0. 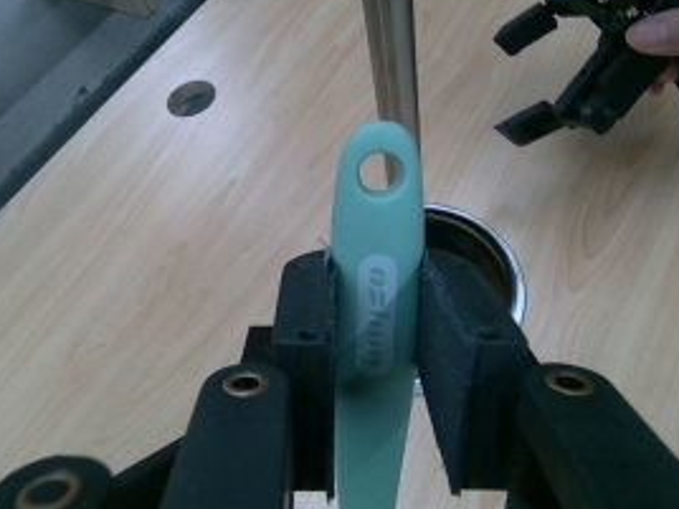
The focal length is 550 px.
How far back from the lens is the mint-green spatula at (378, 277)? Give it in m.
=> roughly 0.104 meters
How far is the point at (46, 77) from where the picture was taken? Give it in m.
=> roughly 1.629 meters
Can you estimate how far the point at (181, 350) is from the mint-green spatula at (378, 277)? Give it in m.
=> roughly 0.316 meters
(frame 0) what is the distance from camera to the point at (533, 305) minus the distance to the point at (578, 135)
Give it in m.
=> roughly -0.066 meters
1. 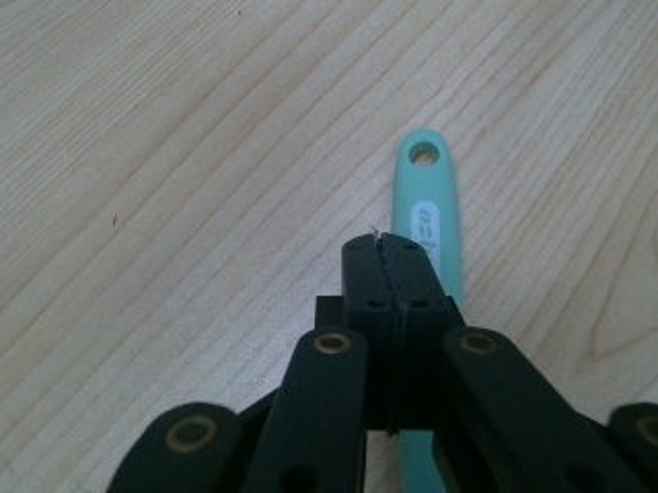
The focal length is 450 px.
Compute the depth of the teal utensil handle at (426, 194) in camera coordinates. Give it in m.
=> roughly 0.107 meters
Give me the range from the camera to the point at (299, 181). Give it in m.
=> roughly 0.131 meters
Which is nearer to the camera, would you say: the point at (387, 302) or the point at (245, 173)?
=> the point at (387, 302)
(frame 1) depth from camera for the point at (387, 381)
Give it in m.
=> roughly 0.078 meters
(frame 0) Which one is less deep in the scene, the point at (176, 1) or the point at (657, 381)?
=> the point at (657, 381)
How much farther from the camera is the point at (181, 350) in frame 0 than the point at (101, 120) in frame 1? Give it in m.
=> 0.239 meters
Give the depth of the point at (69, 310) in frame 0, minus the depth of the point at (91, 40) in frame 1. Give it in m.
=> 0.262 meters
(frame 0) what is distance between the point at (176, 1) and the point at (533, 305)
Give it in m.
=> roughly 1.731 meters
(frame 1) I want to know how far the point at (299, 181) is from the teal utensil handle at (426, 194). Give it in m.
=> roughly 0.041 meters
